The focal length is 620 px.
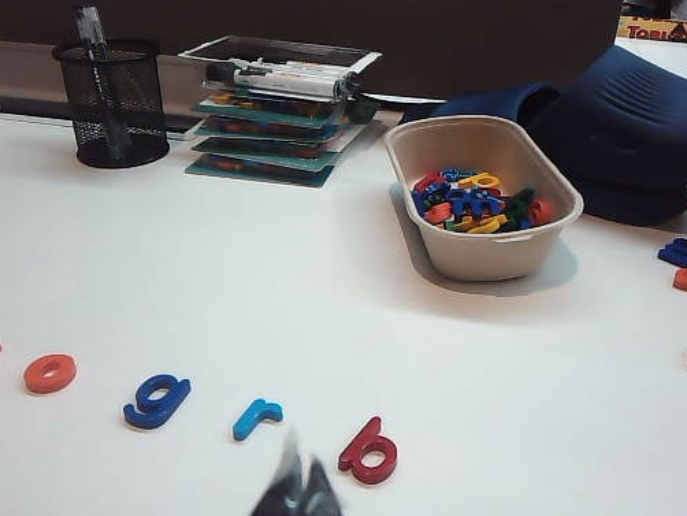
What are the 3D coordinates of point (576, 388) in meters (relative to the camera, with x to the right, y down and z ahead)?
(0.125, 0.070, 0.334)

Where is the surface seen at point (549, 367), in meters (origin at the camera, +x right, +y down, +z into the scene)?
(0.115, 0.061, 0.348)

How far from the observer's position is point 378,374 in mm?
343

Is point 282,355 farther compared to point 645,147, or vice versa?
point 645,147

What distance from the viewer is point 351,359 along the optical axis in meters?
0.35

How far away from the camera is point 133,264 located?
0.44m

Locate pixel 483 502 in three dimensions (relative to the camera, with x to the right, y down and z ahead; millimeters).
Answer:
(61, 106, 274)

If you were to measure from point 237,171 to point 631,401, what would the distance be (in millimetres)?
384

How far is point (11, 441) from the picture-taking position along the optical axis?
30.3cm

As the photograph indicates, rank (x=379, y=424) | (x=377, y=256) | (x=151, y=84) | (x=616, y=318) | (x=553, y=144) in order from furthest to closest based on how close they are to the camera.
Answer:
(x=151, y=84), (x=553, y=144), (x=377, y=256), (x=616, y=318), (x=379, y=424)

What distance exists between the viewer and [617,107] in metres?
0.46

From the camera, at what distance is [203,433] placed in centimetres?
30.7

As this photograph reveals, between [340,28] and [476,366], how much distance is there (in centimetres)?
46.4

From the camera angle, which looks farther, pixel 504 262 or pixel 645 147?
pixel 645 147

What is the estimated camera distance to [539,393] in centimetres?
33.1

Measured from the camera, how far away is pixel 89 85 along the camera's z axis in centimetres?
54.6

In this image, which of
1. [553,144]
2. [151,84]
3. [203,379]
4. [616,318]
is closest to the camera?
[203,379]

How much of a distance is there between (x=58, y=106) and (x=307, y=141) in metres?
0.35

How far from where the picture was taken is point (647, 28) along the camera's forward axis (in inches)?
42.77

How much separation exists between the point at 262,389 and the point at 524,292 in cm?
18.7

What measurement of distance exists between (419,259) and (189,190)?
0.22m

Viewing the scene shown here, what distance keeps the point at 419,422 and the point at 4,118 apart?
60.5 centimetres

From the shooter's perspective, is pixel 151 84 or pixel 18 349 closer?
pixel 18 349
